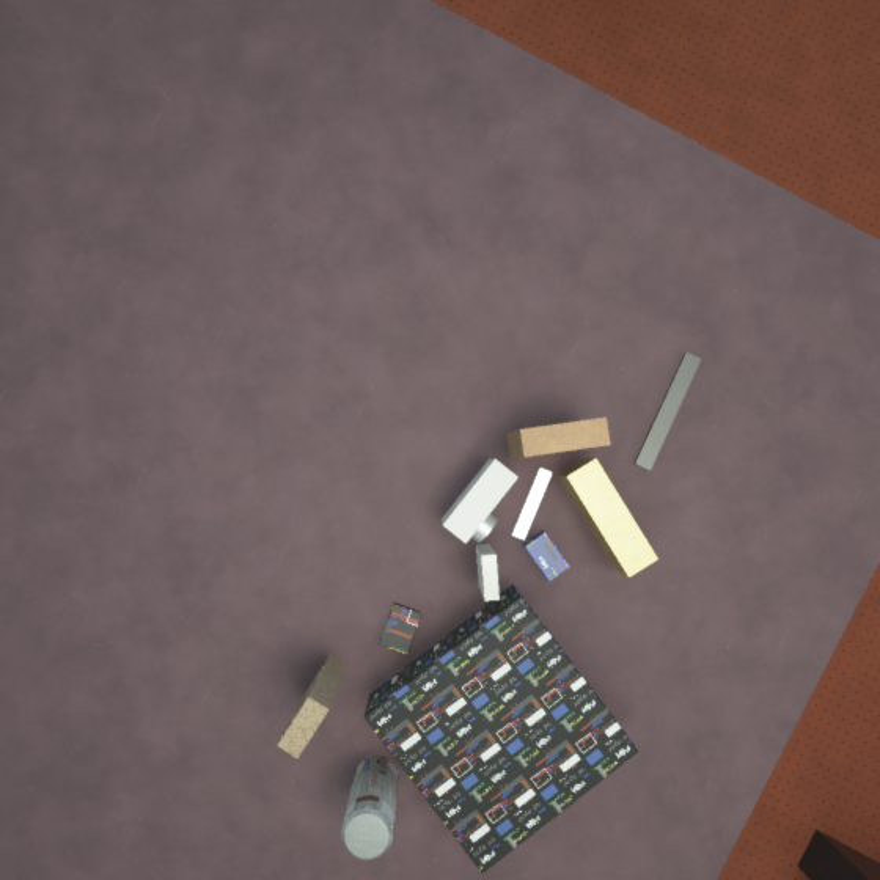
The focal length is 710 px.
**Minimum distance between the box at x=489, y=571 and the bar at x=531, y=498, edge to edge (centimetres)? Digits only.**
3.0

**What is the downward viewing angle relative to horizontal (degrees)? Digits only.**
88

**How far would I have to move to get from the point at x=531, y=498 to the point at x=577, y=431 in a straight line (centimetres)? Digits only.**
15.2

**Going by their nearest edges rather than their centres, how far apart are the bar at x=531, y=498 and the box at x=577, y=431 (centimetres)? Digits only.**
1.8

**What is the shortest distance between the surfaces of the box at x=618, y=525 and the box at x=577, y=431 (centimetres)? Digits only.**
1.4

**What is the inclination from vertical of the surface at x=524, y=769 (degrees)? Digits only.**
90

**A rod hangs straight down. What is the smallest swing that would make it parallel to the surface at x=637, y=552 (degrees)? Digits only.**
90

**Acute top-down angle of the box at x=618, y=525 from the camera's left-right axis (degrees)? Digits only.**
59

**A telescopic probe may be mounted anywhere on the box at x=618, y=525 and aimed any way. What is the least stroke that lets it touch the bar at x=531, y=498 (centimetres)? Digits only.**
0.8

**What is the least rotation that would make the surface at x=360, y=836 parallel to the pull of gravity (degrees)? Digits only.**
90

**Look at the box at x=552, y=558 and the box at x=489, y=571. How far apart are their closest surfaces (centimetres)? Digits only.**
4.0

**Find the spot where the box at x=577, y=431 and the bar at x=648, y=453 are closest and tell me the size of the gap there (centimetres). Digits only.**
6.4

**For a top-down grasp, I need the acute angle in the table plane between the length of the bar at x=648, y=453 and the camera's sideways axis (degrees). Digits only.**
65

